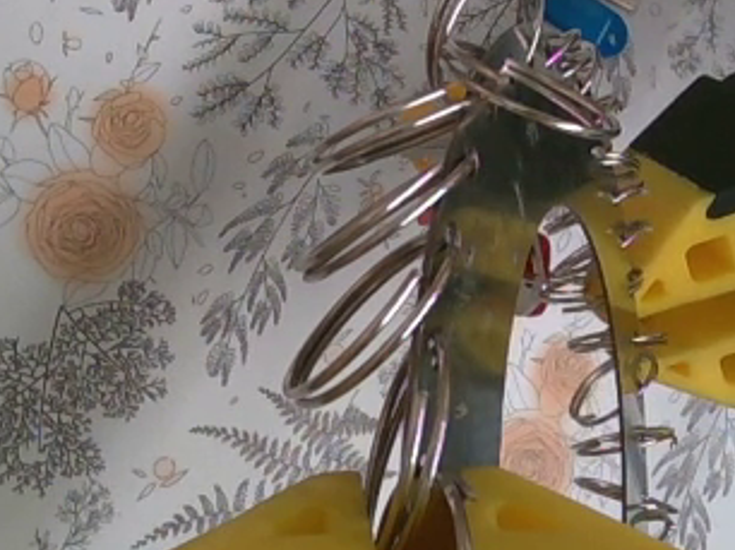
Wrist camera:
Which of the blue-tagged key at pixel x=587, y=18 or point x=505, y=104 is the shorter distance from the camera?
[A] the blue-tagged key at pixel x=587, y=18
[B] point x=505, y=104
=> B
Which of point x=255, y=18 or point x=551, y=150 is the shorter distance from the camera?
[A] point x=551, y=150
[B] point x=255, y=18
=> A
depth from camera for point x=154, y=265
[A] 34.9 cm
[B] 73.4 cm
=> A
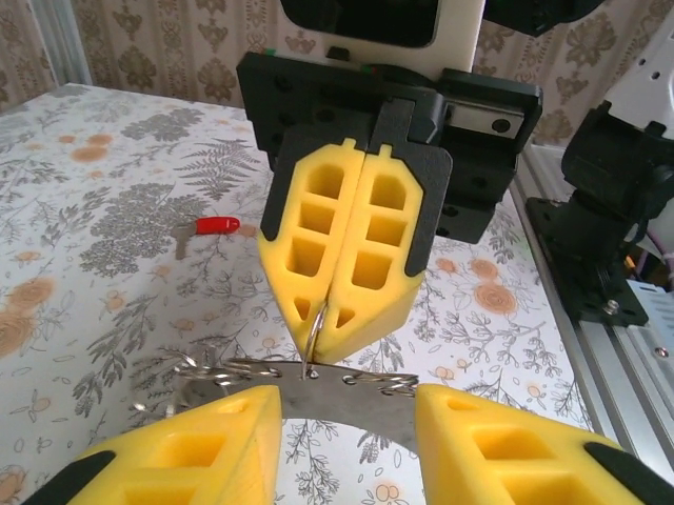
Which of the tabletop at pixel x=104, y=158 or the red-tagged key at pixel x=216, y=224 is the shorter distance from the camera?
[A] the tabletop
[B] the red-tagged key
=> B
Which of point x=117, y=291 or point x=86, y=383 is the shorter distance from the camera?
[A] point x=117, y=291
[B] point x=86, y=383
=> B
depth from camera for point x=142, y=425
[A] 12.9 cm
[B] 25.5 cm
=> B
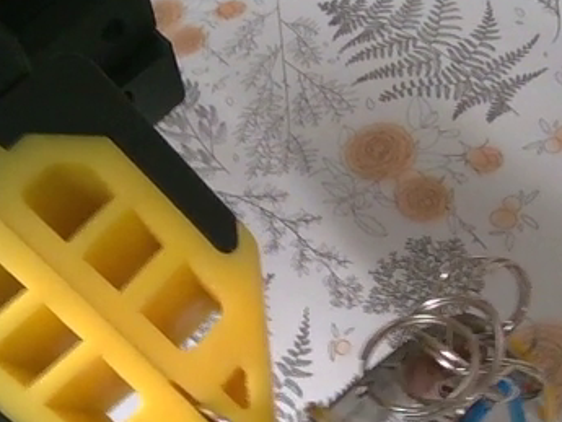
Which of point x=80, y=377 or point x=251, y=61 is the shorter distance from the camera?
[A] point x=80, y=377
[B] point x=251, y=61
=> A
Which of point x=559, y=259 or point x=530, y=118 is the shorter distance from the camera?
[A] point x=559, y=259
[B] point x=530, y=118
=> A
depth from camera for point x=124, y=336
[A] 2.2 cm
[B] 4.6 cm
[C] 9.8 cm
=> C
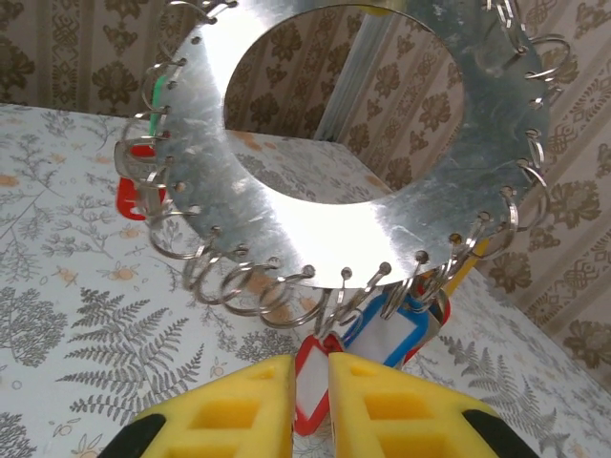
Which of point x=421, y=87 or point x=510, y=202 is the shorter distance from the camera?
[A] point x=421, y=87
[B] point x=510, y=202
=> B
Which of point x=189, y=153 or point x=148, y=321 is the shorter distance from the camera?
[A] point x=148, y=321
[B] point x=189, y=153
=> B
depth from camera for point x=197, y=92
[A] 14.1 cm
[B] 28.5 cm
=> A
